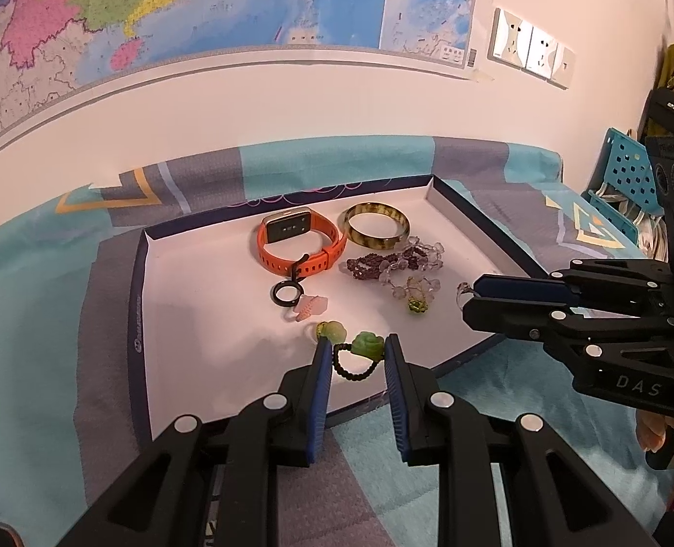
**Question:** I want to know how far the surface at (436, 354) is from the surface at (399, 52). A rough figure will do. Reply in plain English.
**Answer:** The straight-line distance between the surface at (436, 354) and the surface at (399, 52) is 0.33 m.

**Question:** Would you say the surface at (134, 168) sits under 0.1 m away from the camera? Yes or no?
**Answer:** No.

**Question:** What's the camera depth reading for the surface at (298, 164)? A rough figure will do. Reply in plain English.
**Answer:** The range from the camera to the surface at (298, 164) is 0.32 m.

